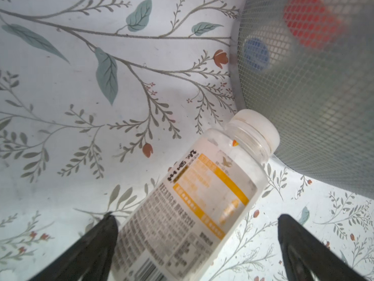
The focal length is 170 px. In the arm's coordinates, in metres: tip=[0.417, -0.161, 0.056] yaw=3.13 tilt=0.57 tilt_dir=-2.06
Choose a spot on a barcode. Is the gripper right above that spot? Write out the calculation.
Barcode: at (151, 270)
Going straight down, the gripper lands at: (199, 226)
Error right in the picture ~ -0.025 m
Error up in the picture ~ -0.015 m
Picture right, in the arm's axes = (cos(yaw), sin(yaw)) = (cos(3.13), sin(3.13)) = (-1.000, 0.012)
Picture up, in the arm's axes = (-sin(yaw), cos(yaw)) = (-0.012, -1.000)
Move = error right * picture right + error up * picture up = -0.025 * (-1.000, 0.012) + (-0.015) * (-0.012, -1.000) = (0.025, 0.015) m
New position = tip + move = (0.417, -0.161) + (0.025, 0.015) = (0.442, -0.146) m
Distance to move = sqrt(0.025**2 + 0.015**2) = 0.029 m
Lined up (within 0.02 m)? 0.029 >= 0.02, so no
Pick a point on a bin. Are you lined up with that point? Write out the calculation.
Bin: at (352, 95)
Going straight down, the gripper lands at: (199, 226)
Error right in the picture ~ 0.069 m
Error up in the picture ~ 0.065 m
Picture right, in the arm's axes = (cos(yaw), sin(yaw)) = (cos(3.13), sin(3.13)) = (-1.000, 0.012)
Picture up, in the arm's axes = (-sin(yaw), cos(yaw)) = (-0.012, -1.000)
Move = error right * picture right + error up * picture up = 0.069 * (-1.000, 0.012) + 0.065 * (-0.012, -1.000) = (-0.070, -0.064) m
New position = tip + move = (0.417, -0.161) + (-0.070, -0.064) = (0.347, -0.225) m
Distance to move = sqrt((-0.070)**2 + (-0.064)**2) = 0.095 m
Lined up (within 0.02 m)? 0.095 >= 0.02, so no
